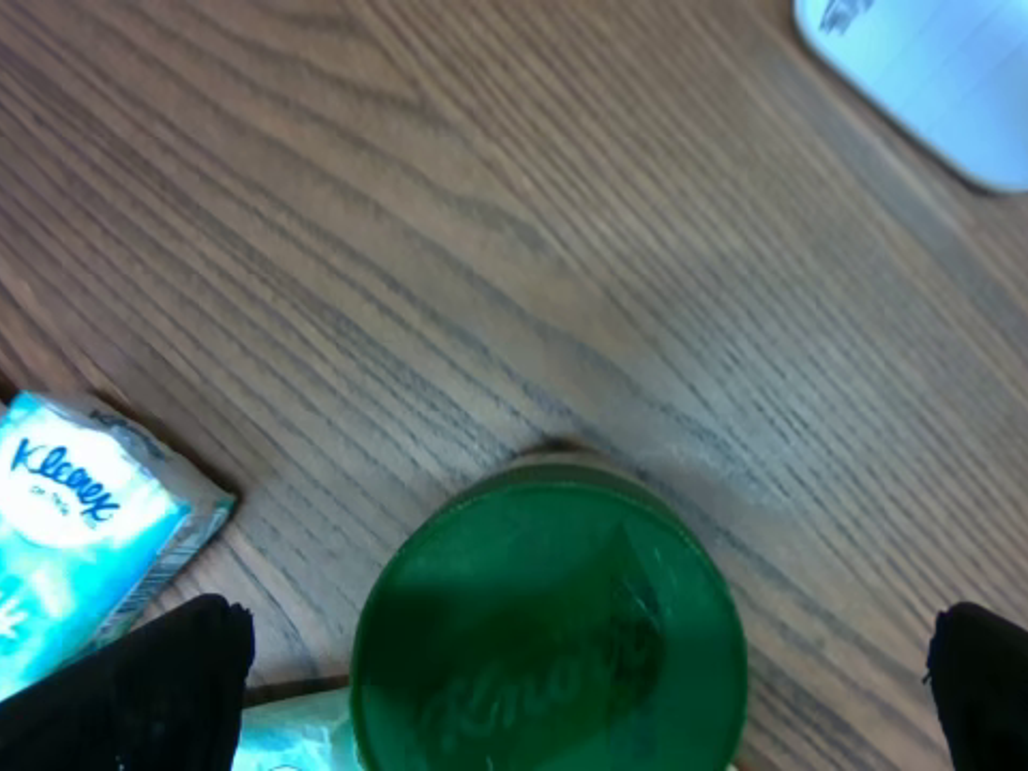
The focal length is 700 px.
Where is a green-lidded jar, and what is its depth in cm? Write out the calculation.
Position in the image: (551, 654)
Opposite edges: (363, 613), (735, 613)
Span in the image = 735 - 363 = 372 px
Physical span: about 6.1 cm
Depth = focal length * physical span / span in the image = 700 * 6.1 / 372 = 11.5 cm
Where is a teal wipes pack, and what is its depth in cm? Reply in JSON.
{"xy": [80, 512], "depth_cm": 16.5}
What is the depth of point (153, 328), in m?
0.196
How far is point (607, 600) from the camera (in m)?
0.114
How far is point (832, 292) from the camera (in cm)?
20.3
